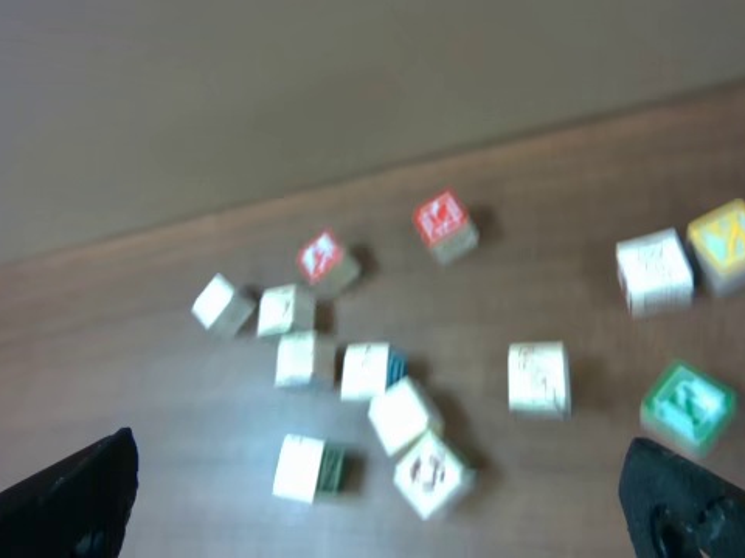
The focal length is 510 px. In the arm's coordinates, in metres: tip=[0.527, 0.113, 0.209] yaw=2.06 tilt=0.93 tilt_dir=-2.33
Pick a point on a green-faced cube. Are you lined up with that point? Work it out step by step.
Green-faced cube: at (688, 405)
Where the gripper would land if lowered straight down: (534, 497)
Gap right in the picture ≈ 0.080 m
Gap up in the picture ≈ 0.039 m
Picture right, in the arm's axes = (cos(yaw), sin(yaw)) = (cos(2.06), sin(2.06)) = (-0.470, 0.883)
Picture up, in the arm's axes = (-sin(yaw), cos(yaw)) = (-0.883, -0.470)
Move = gap right · picture right + gap up · picture up = 0.080 · (-0.470, 0.883) + 0.039 · (-0.883, -0.470) = (-0.072, 0.052) m
New position = tip + move = (0.527, 0.113) + (-0.072, 0.052) = (0.455, 0.165) m
Length of the move = √((-0.072)² + 0.052²) = 0.089 m
Lined up (within 0.02 m)? 0.089 ≥ 0.02, so no
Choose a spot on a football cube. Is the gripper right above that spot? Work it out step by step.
Football cube: at (374, 365)
Where the gripper would land if lowered straight down: (534, 497)
Gap right in the picture ≈ -0.085 m
Gap up in the picture ≈ 0.077 m
Picture right, in the arm's axes = (cos(yaw), sin(yaw)) = (cos(2.06), sin(2.06)) = (-0.470, 0.883)
Picture up, in the arm's axes = (-sin(yaw), cos(yaw)) = (-0.883, -0.470)
Move = gap right · picture right + gap up · picture up = -0.085 · (-0.470, 0.883) + 0.077 · (-0.883, -0.470) = (-0.028, -0.111) m
New position = tip + move = (0.527, 0.113) + (-0.028, -0.111) = (0.499, 0.002) m
Length of the move = √((-0.028)² + (-0.111)²) = 0.114 m
Lined up (within 0.02 m)? 0.114 ≥ 0.02, so no
